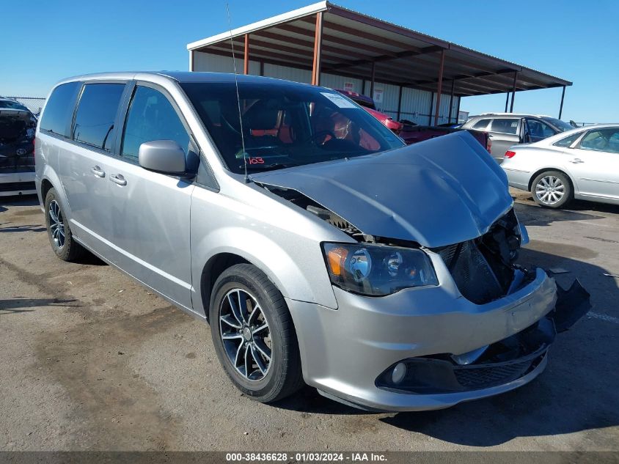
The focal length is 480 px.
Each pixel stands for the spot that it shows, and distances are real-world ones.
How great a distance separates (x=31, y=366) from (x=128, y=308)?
37.4 inches

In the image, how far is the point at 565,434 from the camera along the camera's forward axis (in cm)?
240

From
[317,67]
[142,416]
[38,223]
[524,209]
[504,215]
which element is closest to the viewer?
[142,416]

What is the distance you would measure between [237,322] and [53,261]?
3.35 m

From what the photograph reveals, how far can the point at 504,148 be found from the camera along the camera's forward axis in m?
11.7

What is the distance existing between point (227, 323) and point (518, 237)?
6.76 feet

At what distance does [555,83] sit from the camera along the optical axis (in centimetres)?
2266

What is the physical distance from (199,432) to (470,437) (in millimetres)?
1361

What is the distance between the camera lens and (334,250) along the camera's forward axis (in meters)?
2.17

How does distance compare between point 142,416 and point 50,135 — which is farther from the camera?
point 50,135

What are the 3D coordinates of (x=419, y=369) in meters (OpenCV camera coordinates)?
(0.51, 0.64, 2.21)

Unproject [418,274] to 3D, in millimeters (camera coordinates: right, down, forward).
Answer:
(499, 195, 2183)

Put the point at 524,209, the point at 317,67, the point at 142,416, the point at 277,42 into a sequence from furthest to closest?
the point at 277,42, the point at 317,67, the point at 524,209, the point at 142,416

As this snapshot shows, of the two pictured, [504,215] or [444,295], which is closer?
[444,295]

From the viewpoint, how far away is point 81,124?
4.29 metres

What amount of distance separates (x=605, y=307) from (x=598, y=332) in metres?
0.57

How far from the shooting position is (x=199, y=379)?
2.90 m

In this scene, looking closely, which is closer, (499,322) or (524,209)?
(499,322)

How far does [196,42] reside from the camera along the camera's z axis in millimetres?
16222

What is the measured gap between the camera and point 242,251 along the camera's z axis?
2481 millimetres

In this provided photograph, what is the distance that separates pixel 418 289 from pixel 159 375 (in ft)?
5.70

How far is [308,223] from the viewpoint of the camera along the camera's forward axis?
2.23m

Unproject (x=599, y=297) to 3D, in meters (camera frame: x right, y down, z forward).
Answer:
(2.54, 0.58, 4.17)
